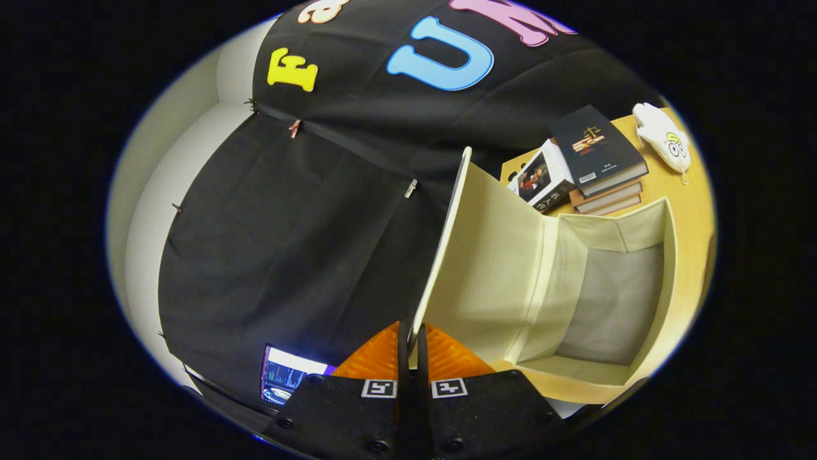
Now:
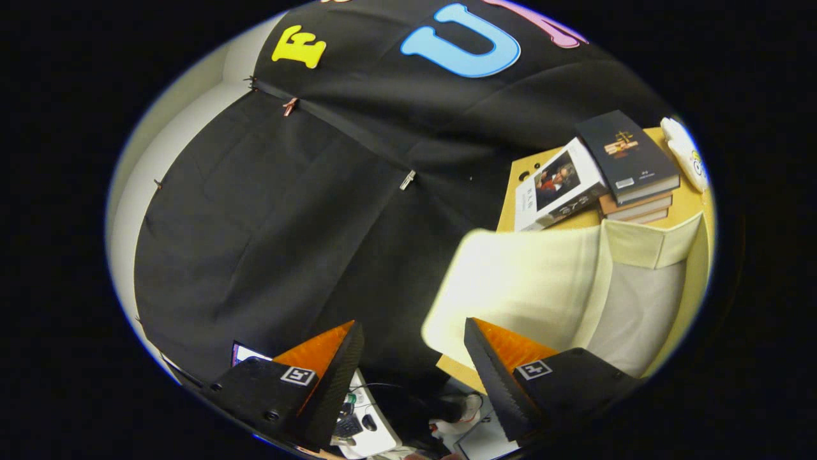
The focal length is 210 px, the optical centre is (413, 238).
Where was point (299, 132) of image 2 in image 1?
[307, 152]
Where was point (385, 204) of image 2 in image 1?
[392, 211]
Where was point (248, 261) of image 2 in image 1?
[276, 270]
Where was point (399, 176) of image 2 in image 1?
[403, 185]
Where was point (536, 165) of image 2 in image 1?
[522, 165]
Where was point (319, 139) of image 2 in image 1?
[326, 157]
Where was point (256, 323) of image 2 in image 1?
[285, 326]
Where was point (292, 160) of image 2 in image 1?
[304, 178]
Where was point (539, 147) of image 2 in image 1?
[523, 148]
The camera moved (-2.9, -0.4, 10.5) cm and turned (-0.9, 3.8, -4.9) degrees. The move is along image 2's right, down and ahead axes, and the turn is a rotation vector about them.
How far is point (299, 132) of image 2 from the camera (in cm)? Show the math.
In image 1: (307, 152)
Lens distortion: too large to triangulate
Estimated depth ≈ 74.5 cm
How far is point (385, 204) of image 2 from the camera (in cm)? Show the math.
In image 1: (392, 211)
Lens distortion: small
Corrected for the turn = (392, 211) rotated by (0.9, -3.8, 4.9) degrees = (380, 205)
Shift in x = 380 - 385 = -5 px, too small to triangulate
Estimated depth ≈ 90.4 cm
